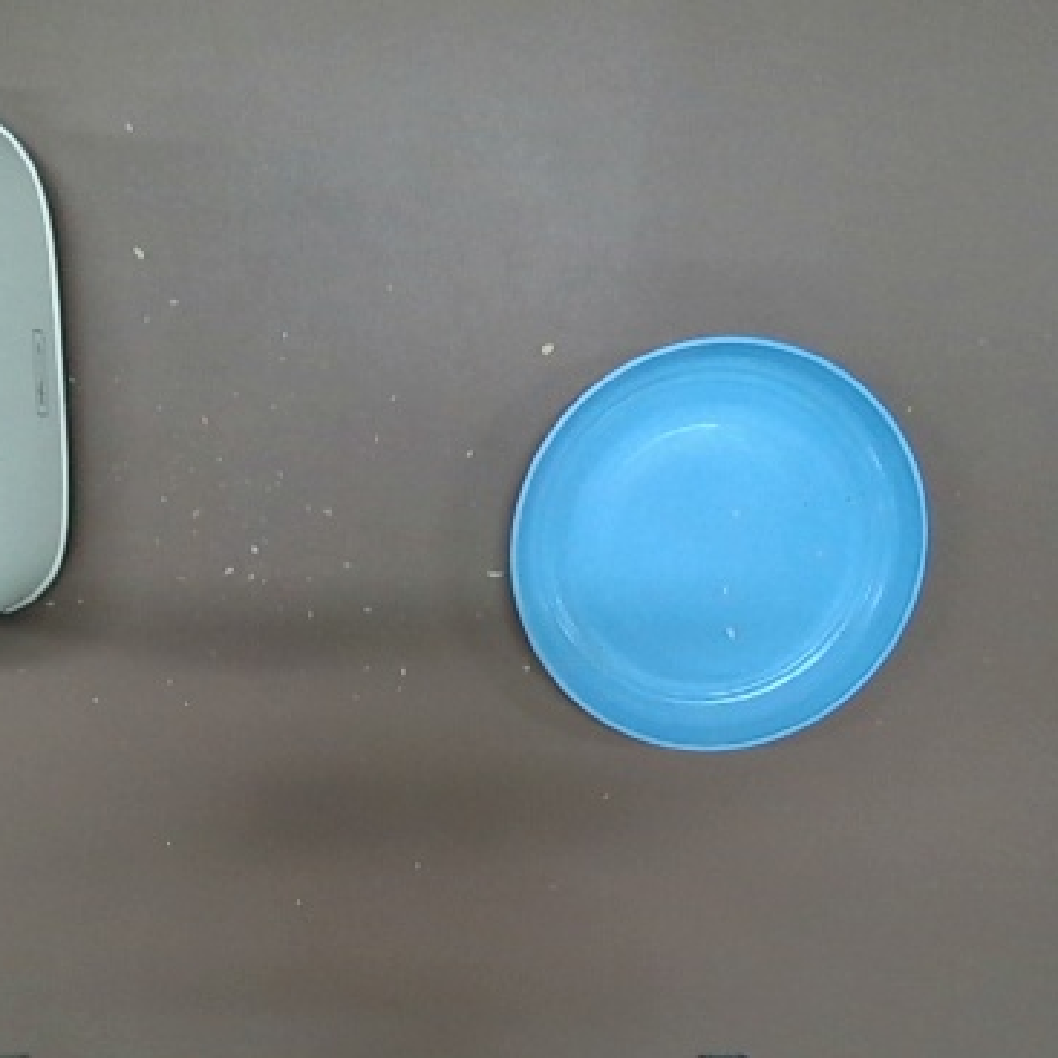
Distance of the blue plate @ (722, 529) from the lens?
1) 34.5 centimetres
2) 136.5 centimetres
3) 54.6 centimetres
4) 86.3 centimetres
3) 54.6 centimetres

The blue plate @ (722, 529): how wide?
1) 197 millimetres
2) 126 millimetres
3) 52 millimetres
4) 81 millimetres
1) 197 millimetres

